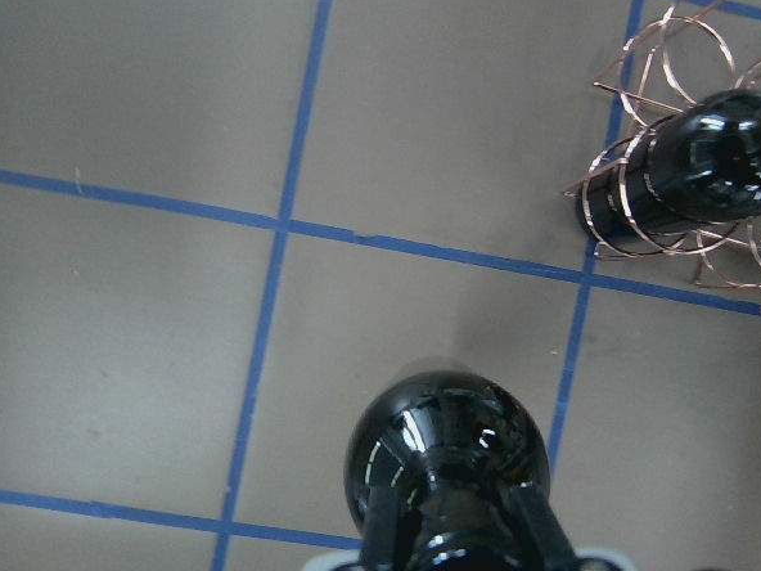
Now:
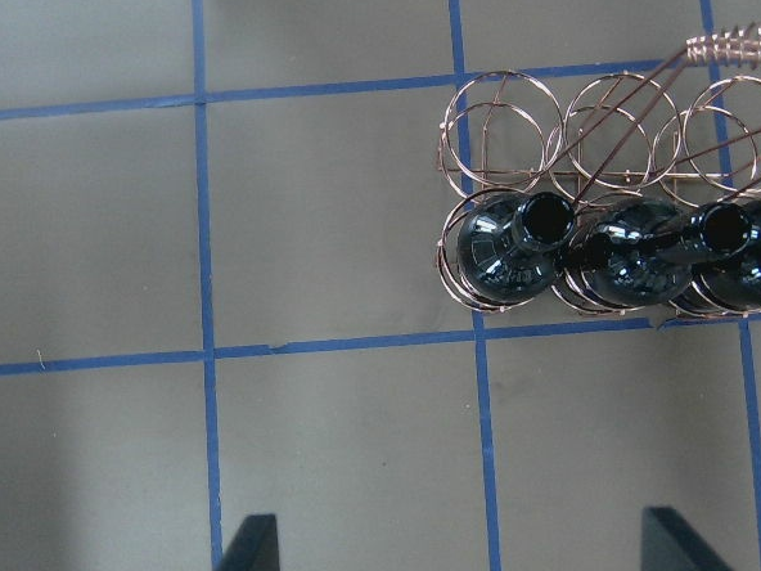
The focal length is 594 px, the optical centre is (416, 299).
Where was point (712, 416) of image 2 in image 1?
out of view
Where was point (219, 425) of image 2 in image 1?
[276, 307]
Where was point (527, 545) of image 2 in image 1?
[577, 512]
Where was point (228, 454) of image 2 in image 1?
[279, 343]
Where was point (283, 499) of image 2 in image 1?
[329, 407]
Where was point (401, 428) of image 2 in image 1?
[478, 360]
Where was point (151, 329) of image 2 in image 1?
[220, 178]
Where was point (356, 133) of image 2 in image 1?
[510, 15]
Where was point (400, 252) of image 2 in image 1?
[525, 166]
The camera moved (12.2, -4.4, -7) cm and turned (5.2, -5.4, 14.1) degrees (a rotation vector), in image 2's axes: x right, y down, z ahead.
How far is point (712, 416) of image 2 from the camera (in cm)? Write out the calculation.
Same point in image 1: out of view, so can't triangulate
Estimated depth: about 52.9 cm
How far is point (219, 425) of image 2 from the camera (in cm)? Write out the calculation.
Same point in image 1: (276, 307)
Lens distortion: small
Corrected for the turn = (276, 307) rotated by (-5.2, 5.4, -14.1) degrees = (345, 387)
Shift in x = 345 - 219 = 126 px
Pixels from centre = 345 - 416 = -71 px
Depth = (focal length * move right - pixels from centre * move ahead) / shift = (594 * 12.2 - (-71) * (-7)) / 126 = (7246.8 - 497) / 126 = 6749.8 / 126 = 53.6 cm
